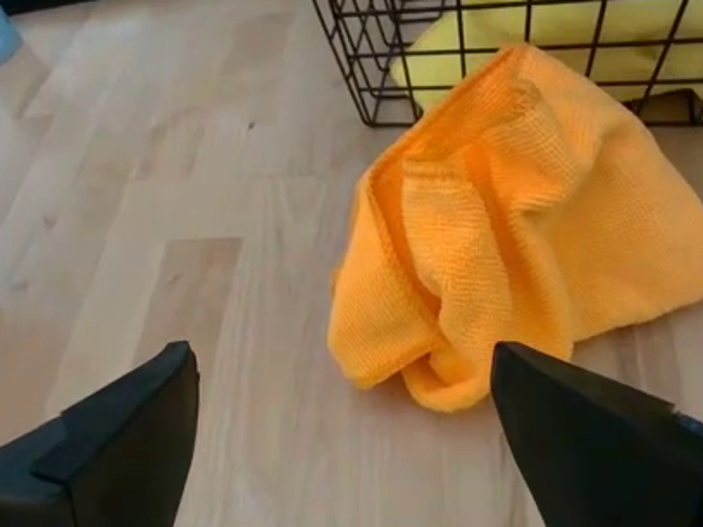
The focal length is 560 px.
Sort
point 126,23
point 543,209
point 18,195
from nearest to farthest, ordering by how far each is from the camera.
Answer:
point 543,209 < point 18,195 < point 126,23

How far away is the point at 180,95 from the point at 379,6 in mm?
166

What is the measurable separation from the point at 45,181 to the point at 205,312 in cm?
19.2

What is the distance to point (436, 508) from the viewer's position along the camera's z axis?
0.234 m

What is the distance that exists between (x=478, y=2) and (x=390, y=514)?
23.4cm

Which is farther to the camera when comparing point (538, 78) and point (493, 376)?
point (538, 78)

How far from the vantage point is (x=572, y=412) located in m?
0.083

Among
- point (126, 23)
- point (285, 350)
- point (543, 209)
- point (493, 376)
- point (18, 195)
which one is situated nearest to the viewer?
point (493, 376)

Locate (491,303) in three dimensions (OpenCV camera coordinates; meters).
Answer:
(0.050, 0.015, 0.208)

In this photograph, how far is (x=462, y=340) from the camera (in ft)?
0.698

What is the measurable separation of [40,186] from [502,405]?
395 mm

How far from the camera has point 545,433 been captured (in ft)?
0.298

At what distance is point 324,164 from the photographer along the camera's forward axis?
1.153 ft

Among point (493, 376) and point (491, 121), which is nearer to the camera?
point (493, 376)

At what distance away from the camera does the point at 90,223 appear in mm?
362

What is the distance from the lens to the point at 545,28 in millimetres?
264

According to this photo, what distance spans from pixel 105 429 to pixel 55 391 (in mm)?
269

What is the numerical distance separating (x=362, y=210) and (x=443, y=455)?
0.366 feet

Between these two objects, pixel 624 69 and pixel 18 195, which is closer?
pixel 624 69

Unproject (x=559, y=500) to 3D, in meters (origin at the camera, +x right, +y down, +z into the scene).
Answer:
(0.031, 0.036, 0.087)

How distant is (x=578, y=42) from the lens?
0.878 feet

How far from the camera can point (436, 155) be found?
0.231m

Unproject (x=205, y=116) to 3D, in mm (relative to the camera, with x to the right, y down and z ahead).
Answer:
(-106, -107, 399)
